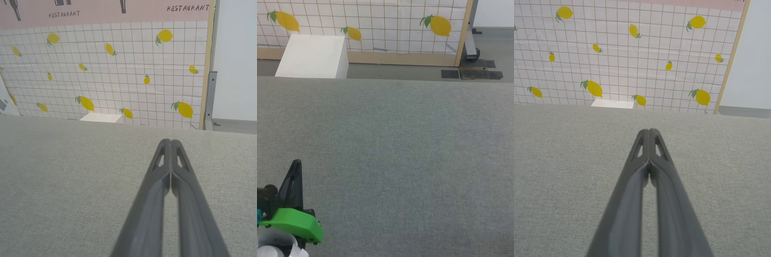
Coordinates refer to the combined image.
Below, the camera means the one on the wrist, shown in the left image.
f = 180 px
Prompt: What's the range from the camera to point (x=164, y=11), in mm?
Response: 730 millimetres

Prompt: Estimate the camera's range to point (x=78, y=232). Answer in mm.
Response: 239 millimetres

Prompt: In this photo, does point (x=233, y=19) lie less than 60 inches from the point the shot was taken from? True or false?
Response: true

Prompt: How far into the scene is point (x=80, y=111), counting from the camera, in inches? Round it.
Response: 47 inches

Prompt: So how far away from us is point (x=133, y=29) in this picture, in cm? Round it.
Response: 82 centimetres

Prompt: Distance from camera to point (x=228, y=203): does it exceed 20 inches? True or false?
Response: false

